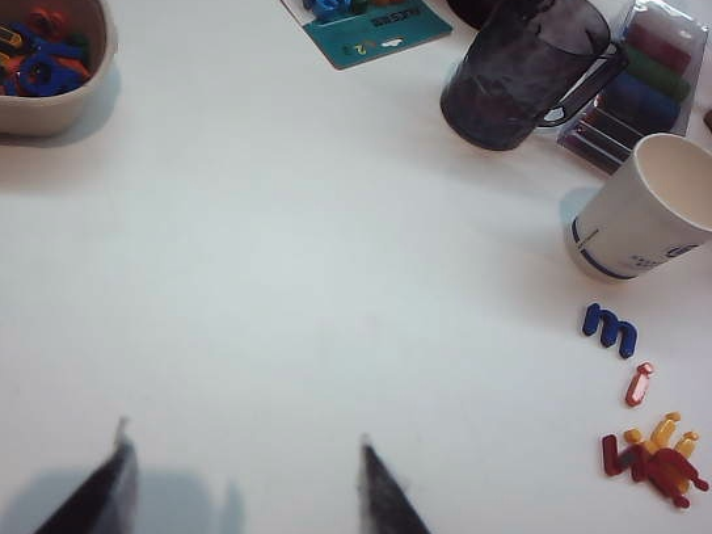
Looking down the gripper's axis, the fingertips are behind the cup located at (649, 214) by 24 centimeters.
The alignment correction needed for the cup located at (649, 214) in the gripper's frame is 21 centimeters right and 10 centimeters down.
